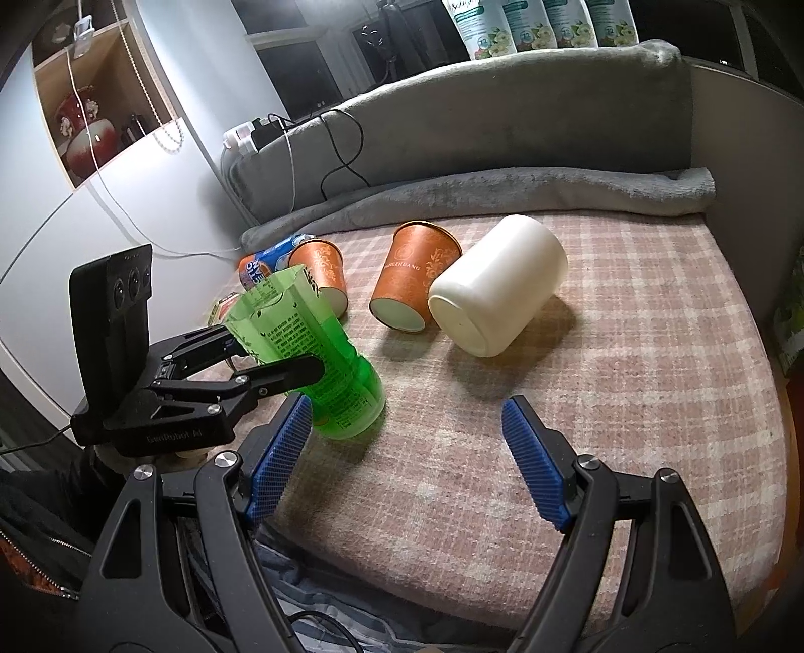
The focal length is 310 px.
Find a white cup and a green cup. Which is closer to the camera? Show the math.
White cup: at (495, 289), depth ≈ 19.1 cm
Green cup: at (283, 318), depth ≈ 15.8 cm
Comparison: 15.8 < 19.1
Closer: green cup
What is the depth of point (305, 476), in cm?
20.7
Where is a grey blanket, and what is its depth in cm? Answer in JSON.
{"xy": [509, 189], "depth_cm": 34.1}
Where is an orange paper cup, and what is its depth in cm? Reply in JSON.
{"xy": [319, 254], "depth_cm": 33.6}
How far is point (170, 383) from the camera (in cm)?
13.6
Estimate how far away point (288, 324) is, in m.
0.160
